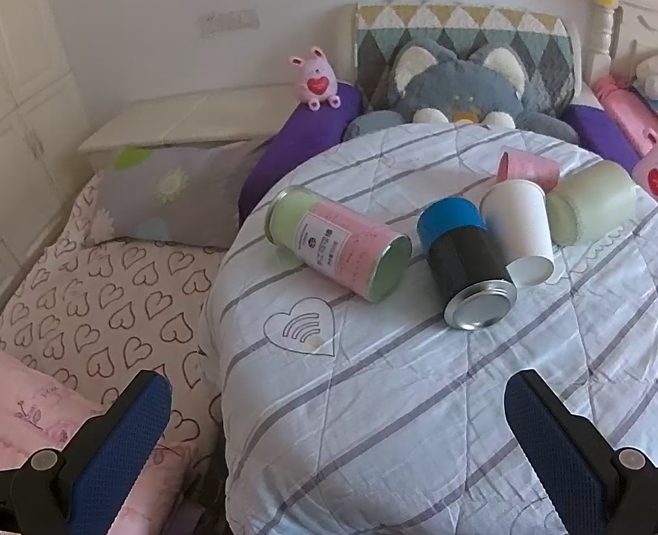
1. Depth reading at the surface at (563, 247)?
About 38.7 cm from the camera.
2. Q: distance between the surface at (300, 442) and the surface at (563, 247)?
approx 33.3 cm
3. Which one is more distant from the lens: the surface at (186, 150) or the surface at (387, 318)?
That's the surface at (186, 150).
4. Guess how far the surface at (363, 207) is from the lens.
The depth is 46.9 cm.
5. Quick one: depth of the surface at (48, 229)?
It's roughly 161.6 cm from the lens.
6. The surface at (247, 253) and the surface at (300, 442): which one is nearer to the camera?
That's the surface at (300, 442).
